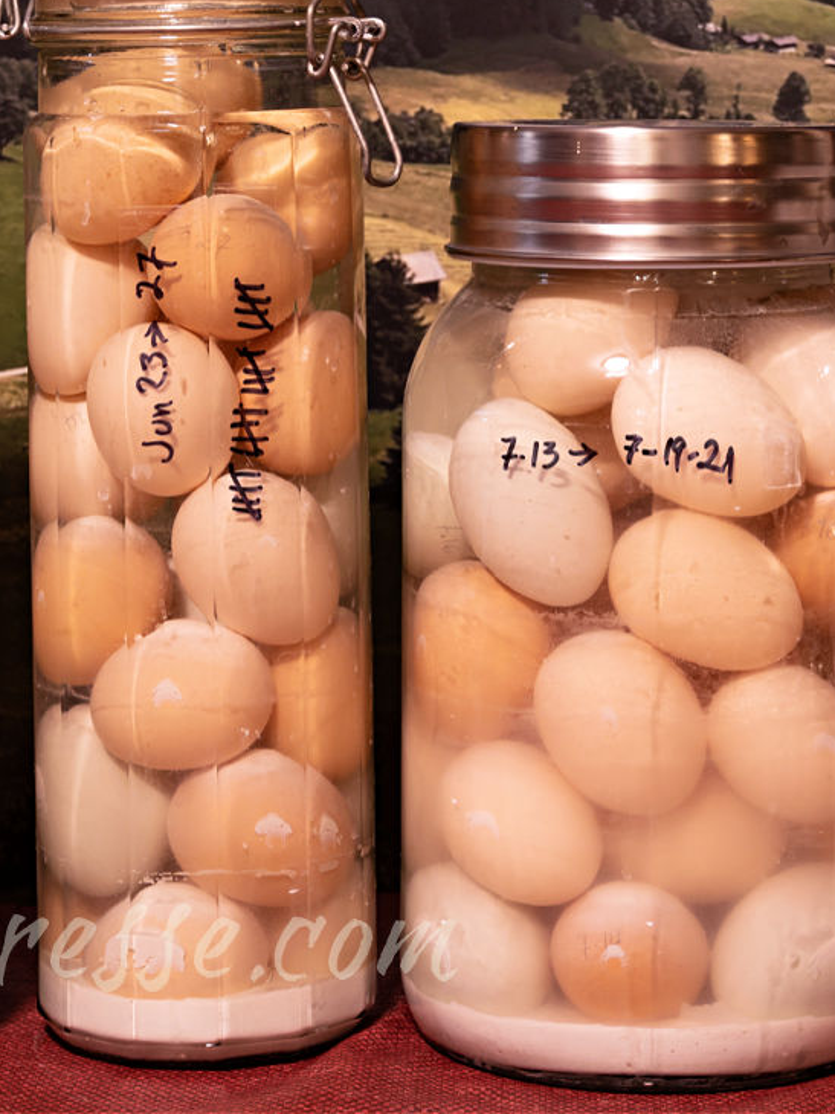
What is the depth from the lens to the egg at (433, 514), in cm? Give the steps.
Opposite edges: (412, 431), (436, 570)
Physical span across the view ≈ 4.1 cm
Apparent span = √((436 − 412)² + (570 − 431)²) = 141 px
Focal length ≈ 3710 px
Distance = focal length × physical span / apparent span = 3710 × 4.1 / 141 = 107.9 cm
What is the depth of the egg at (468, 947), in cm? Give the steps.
Opposite edges: (449, 862), (449, 1000)
Physical span across the view ≈ 4.0 cm
Apparent span = 1000 − 862 = 138 px
Distance = focal length × physical span / apparent span = 3710 × 4.0 / 138 = 107.5 cm
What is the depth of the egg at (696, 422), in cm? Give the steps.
Opposite edges: (612, 430), (799, 430)
Physical span across the view ≈ 5.3 cm
Apparent span = 799 − 612 = 187 px
Distance = focal length × physical span / apparent span = 3710 × 5.3 / 187 = 105.1 cm
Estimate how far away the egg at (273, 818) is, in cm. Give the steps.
Opposite edges: (166, 827), (353, 827)
Physical span across the view ≈ 5.4 cm
Apparent span = 353 − 166 = 187 px
Distance = focal length × physical span / apparent span = 3710 × 5.4 / 187 = 107.1 cm
